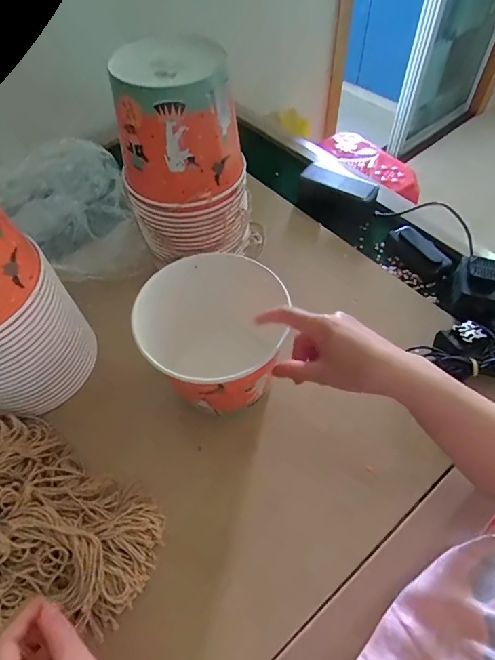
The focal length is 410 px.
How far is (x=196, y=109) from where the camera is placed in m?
0.442

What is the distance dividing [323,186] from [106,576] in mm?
623

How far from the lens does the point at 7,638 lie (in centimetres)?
30.4

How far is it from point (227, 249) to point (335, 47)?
1.157 metres

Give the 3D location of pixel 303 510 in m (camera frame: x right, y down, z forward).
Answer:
(0.063, 0.204, 0.461)

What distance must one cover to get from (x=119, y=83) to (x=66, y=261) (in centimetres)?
26.6

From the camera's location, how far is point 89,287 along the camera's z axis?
0.614 m

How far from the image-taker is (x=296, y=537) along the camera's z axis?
0.455 m

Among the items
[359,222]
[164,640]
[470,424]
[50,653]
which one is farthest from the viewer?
[359,222]

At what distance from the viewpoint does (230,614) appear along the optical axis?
42.7 cm

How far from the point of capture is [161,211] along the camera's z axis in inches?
20.87

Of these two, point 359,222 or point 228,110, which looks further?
point 359,222

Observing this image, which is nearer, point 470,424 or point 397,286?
point 470,424

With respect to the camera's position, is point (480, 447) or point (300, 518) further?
point (300, 518)

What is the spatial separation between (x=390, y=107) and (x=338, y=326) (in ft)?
8.118

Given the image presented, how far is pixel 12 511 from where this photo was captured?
1.285ft

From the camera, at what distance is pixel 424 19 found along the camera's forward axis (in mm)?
2014

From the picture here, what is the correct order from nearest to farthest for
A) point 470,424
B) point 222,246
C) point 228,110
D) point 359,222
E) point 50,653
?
point 50,653 < point 470,424 < point 228,110 < point 222,246 < point 359,222

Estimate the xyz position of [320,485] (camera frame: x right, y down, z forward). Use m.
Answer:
(0.083, 0.177, 0.465)

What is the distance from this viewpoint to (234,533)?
0.459 m

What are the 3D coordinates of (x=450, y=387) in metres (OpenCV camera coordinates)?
(0.178, 0.051, 0.358)

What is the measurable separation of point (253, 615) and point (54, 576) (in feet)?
0.670

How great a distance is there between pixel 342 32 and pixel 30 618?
1655 millimetres
